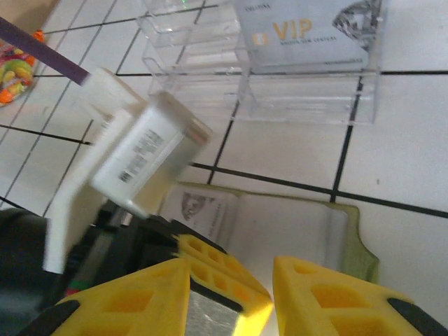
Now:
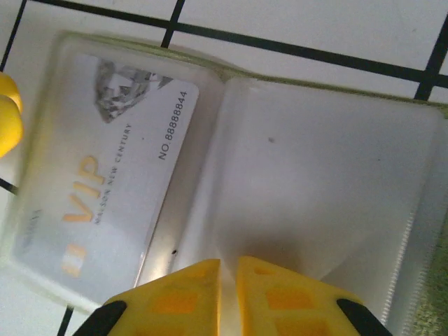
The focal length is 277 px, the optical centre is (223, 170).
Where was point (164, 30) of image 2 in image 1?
[209, 171]
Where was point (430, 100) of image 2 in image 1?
[336, 202]
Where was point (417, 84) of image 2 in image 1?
[329, 195]
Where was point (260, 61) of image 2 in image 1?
[255, 185]
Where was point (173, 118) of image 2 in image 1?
[215, 216]
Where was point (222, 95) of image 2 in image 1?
[236, 204]
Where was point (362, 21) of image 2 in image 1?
[302, 166]
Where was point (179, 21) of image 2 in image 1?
[217, 166]
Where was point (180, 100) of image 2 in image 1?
[218, 207]
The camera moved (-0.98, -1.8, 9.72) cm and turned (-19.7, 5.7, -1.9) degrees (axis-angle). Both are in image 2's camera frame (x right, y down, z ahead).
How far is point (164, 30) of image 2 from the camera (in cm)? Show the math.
Same point in image 1: (209, 171)
Lens distortion: small
With the camera's turn undone = (209, 171) rotated by (19.7, -5.7, 1.9) degrees = (181, 70)
Parallax in y = 70 - 30 = 40 px
Pixels from centre = 70 - 170 = -100 px
Depth = (focal length * move down - pixels from centre * move ahead) / parallax = (277 * (-1.8) - (-100) * 9.72) / 40 = (-498.6 - (-972)) / 40 = 473.4 / 40 = 11.8 cm
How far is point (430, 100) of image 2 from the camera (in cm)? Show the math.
Same point in image 1: (336, 202)
Lens distortion: small
With the camera's turn undone = (336, 202) rotated by (19.7, -5.7, 1.9) degrees = (307, 109)
Parallax in x = 307 - 430 = -123 px
Pixels from centre = 307 - 223 = 84 px
Depth = (focal length * move right - pixels from centre * move ahead) / parallax = (277 * (-0.98) - 84 * 9.72) / (-123) = (-271.46 - 816.48) / (-123) = -1087.94 / (-123) = 8.8 cm
